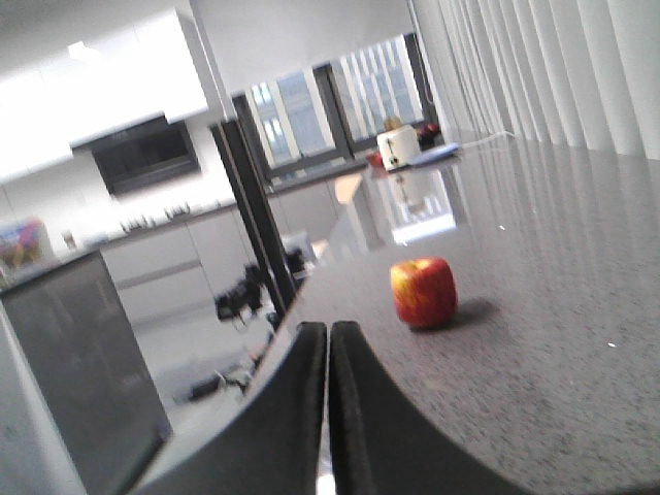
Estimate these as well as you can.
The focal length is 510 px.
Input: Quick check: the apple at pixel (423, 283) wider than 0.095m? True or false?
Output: False
